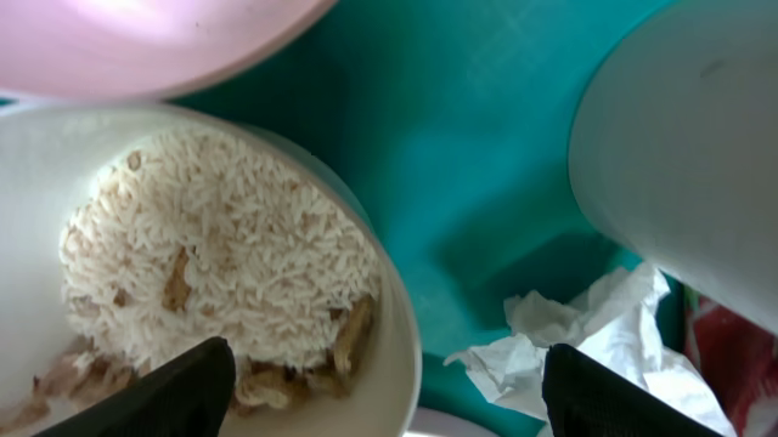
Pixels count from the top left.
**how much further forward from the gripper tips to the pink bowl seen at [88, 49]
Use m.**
0.026 meters

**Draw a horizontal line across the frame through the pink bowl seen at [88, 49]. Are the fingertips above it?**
no

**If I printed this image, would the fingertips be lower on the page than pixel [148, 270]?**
yes

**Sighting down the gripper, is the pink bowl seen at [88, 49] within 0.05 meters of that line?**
no

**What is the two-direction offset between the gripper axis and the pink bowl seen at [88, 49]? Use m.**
0.068 meters to the left, 0.068 meters up

